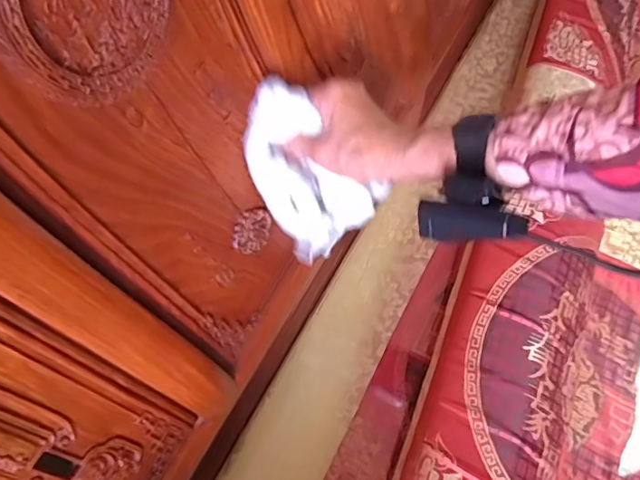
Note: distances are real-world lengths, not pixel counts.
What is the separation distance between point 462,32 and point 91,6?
2.059 feet

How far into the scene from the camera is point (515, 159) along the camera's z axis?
309 millimetres

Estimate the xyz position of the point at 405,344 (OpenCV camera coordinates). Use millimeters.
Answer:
(104, 126, 603)

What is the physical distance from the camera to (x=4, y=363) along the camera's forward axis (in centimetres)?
30.0

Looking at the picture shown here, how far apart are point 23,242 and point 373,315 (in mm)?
418

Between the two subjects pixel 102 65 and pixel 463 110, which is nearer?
pixel 102 65

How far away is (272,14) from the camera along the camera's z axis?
1.273ft

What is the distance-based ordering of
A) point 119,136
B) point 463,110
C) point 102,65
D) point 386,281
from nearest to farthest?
point 102,65 < point 119,136 < point 386,281 < point 463,110

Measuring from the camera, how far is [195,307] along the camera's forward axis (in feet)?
1.334

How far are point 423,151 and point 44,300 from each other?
25.3cm

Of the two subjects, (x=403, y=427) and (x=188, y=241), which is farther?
(x=403, y=427)

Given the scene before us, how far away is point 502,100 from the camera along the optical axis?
797 millimetres

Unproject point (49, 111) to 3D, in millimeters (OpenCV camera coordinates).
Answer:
(-141, -67, 276)

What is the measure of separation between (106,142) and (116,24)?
0.222ft

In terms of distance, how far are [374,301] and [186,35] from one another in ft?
1.281

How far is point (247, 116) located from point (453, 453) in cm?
33.1

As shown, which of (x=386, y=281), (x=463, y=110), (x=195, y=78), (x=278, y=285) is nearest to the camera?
(x=195, y=78)

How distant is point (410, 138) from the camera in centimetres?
35.9

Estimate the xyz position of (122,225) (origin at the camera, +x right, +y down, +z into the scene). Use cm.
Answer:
(-12.7, -1.0, 33.9)

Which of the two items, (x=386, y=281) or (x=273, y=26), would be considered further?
(x=386, y=281)

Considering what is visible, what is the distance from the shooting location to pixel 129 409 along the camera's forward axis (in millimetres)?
374

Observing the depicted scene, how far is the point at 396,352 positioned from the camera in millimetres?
598

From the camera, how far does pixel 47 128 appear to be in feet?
0.916
